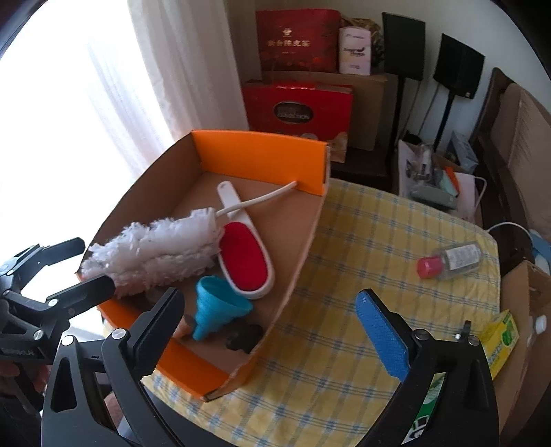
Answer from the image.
Please tell me the depth of pixel (312, 301) as seen from the camera. [inches] No need to be exact.
=> ~9 inches
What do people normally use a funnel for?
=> It is used to pour liquids or powders into a narrow opening without spilling.
Can you tell if the yellow checked tablecloth at (362, 241) is more than 20 inches away from the camera?
=> no
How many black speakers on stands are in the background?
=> There are two.
Tell me how far into the scene the red lint brush at (245, 265) sits, measured from the camera. [inches] No need to be exact.
=> ~9 inches
5 inches — is pixel (329, 303) closer than that to the camera?
=> no
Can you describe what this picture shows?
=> A robot gripper is over a table with a checked cloth, next to an open orange box holding a fluffy white duster, a red and white brush and a blue funnel.
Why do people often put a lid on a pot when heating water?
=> The lid keeps heat in, so the water boils sooner.
